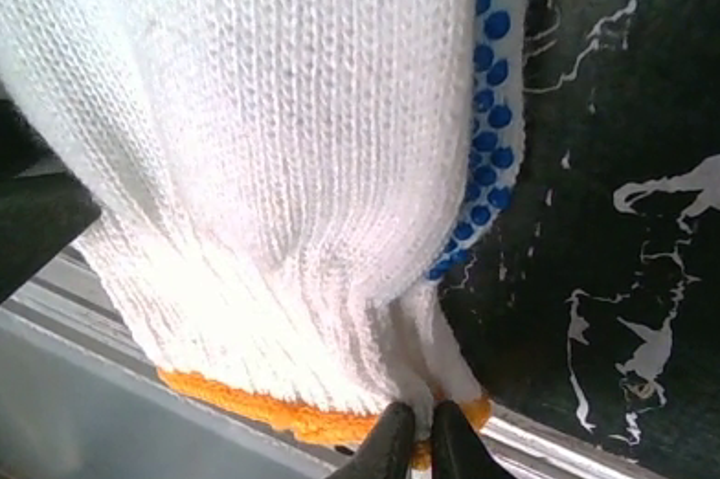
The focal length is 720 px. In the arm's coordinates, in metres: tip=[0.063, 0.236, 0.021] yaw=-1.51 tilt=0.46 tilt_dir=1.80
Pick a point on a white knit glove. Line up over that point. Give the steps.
White knit glove: at (239, 50)
Where the gripper would land: (451, 374)
Offset right in the image ≈ -0.019 m
Offset up in the image ≈ 0.084 m
Image right, in the arm's axes = (cos(yaw), sin(yaw)) = (cos(-1.51), sin(-1.51)) = (0.061, -0.998)
Image up, in the arm's axes = (-sin(yaw), cos(yaw)) = (0.998, 0.061)
Move = offset right * image right + offset up * image up = -0.019 * (0.061, -0.998) + 0.084 * (0.998, 0.061) = (0.083, 0.024) m
Target = tip + move = (0.063, 0.236) + (0.083, 0.024) = (0.146, 0.260) m
Distance to move = sqrt(0.083^2 + 0.024^2) = 0.086 m
Lined up already (within 0.02 m)? 0.086 >= 0.02, so no
